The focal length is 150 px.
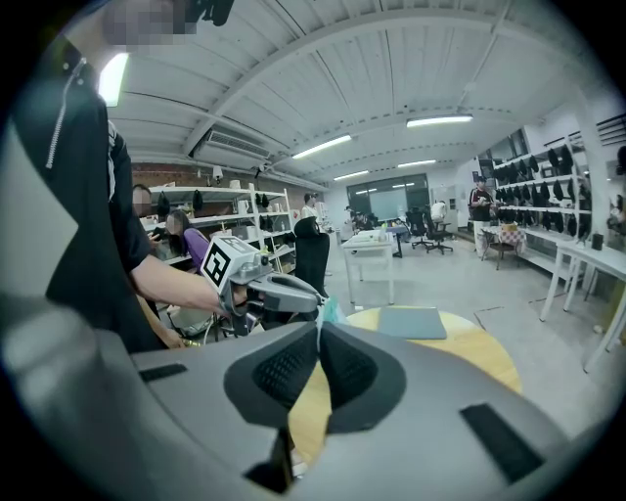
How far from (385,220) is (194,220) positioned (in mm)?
5344

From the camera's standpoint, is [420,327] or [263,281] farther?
[420,327]

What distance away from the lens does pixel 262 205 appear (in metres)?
2.705

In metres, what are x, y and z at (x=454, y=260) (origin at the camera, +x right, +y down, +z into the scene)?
(2.807, 0.254, 2.423)

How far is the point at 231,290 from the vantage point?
18.9 cm

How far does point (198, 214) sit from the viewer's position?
2103mm

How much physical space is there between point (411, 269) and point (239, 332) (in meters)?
3.032

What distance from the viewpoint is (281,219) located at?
3495mm

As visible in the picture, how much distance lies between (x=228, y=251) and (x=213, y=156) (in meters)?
3.003

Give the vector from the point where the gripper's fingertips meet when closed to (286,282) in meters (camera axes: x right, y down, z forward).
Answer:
(-0.051, 0.006, 0.146)

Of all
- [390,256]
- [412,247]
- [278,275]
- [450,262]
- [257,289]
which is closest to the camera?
[257,289]

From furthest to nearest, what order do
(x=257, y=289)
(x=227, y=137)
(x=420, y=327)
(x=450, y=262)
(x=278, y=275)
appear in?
(x=450, y=262), (x=227, y=137), (x=420, y=327), (x=278, y=275), (x=257, y=289)

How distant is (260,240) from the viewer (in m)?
2.613

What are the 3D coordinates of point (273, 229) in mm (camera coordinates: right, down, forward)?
(-1032, -434, 3248)

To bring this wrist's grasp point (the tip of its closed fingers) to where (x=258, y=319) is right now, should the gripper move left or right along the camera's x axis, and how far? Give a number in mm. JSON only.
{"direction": "left", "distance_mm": 96}

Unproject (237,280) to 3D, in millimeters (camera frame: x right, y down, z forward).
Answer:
(-116, 45, 191)

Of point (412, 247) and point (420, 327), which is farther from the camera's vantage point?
point (412, 247)

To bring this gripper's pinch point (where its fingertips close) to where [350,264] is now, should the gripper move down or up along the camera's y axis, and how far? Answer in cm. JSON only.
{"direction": "down", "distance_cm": 15.4}

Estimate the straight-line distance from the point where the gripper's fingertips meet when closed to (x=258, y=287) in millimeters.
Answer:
117

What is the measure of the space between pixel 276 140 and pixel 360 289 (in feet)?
10.715

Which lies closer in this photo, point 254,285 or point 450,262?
point 254,285

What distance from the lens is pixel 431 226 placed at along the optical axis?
2.975 metres

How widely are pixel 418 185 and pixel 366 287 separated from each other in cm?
480.9

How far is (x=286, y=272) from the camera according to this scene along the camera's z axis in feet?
9.867

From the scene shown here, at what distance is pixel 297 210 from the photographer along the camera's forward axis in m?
3.848

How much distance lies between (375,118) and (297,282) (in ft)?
10.873

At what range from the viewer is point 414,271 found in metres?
2.466
